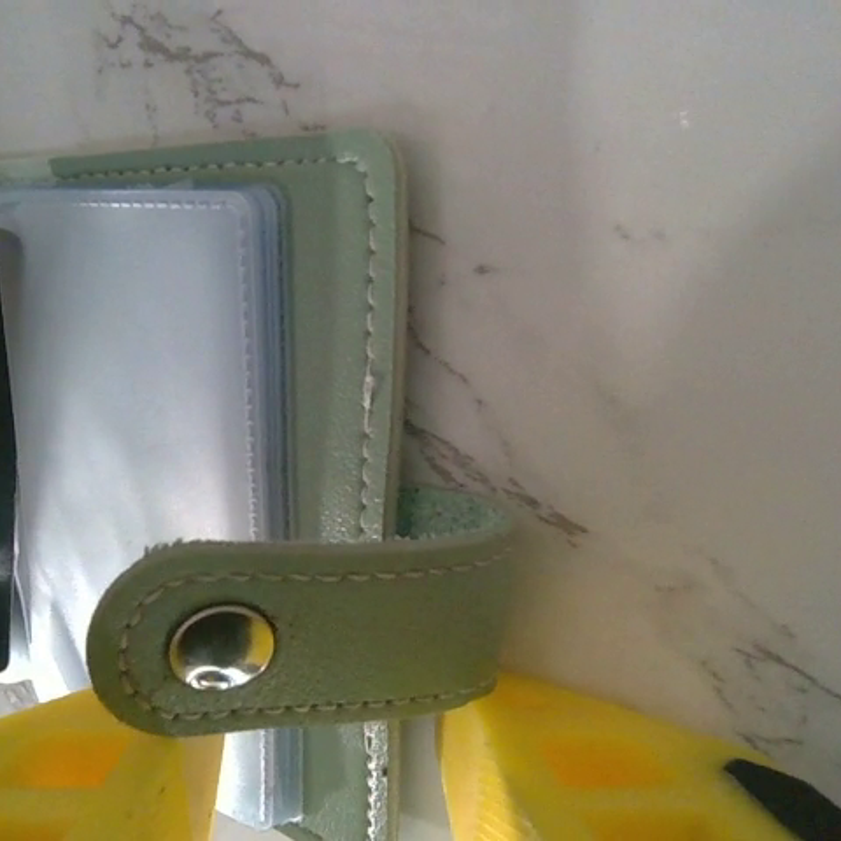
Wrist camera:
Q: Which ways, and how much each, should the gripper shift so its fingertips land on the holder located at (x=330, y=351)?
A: Estimate: 0.001 meters left, 0.045 meters up and 0.009 meters forward.
